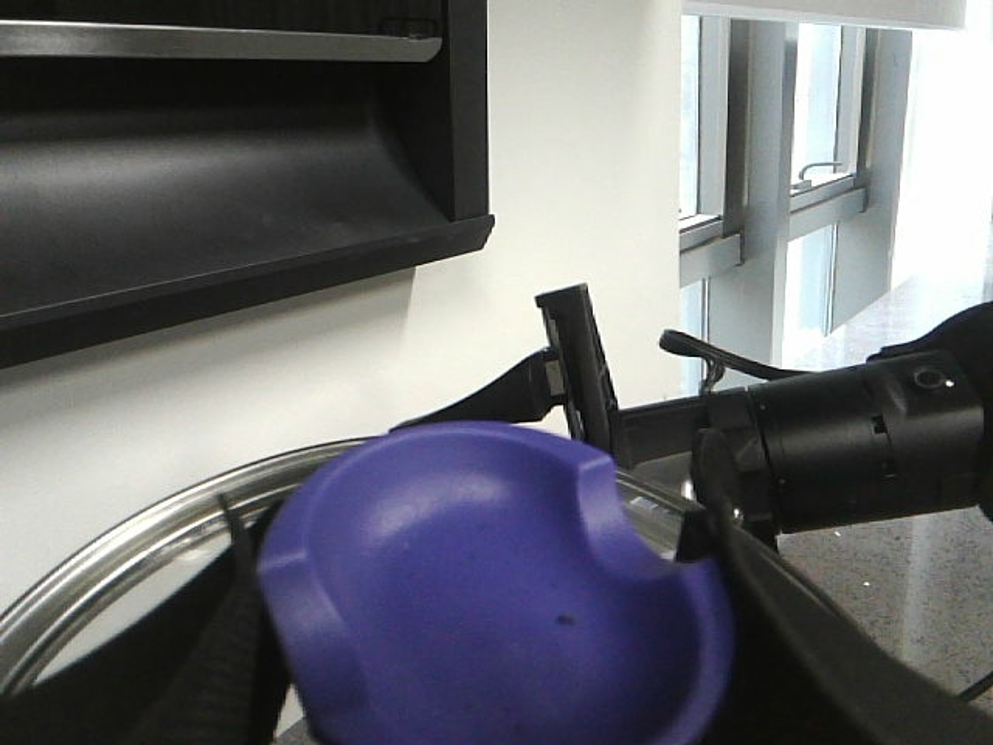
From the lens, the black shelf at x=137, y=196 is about 14.5 inches away.
